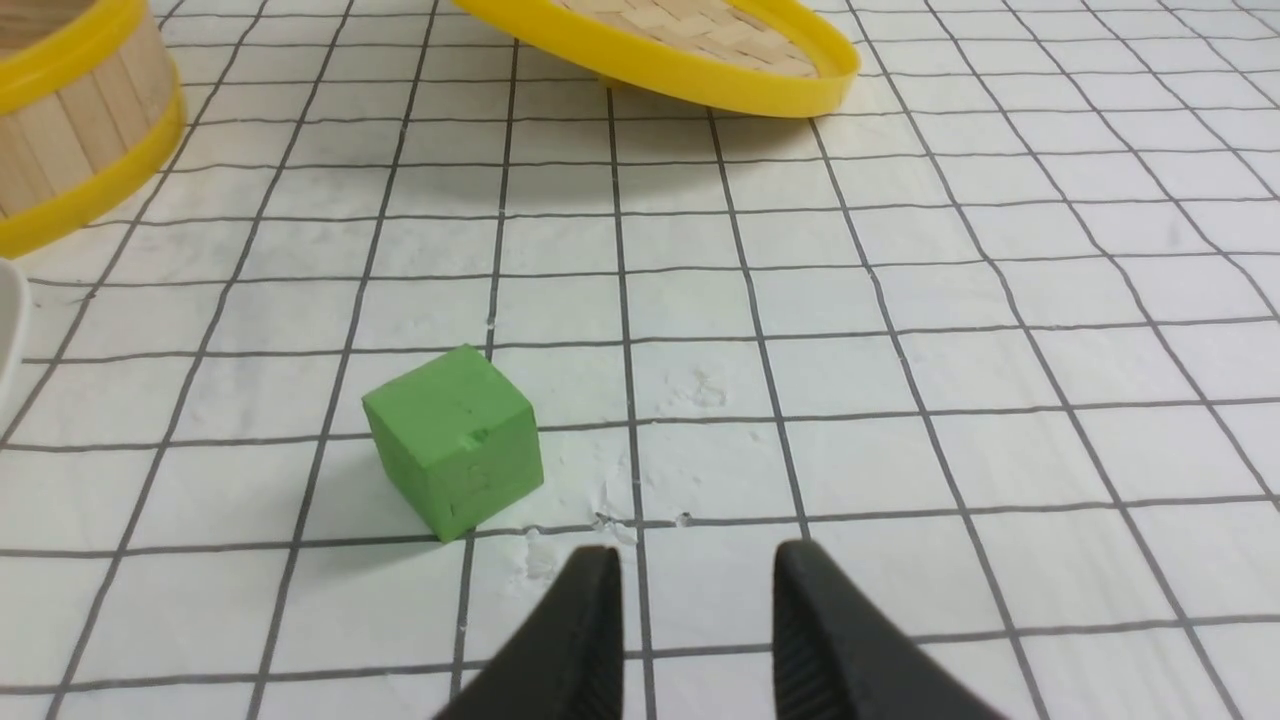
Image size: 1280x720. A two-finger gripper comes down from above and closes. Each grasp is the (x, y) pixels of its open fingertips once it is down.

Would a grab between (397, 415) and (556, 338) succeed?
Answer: No

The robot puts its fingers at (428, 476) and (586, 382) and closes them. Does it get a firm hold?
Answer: No

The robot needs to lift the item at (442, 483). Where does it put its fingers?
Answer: [[372, 518], [540, 415]]

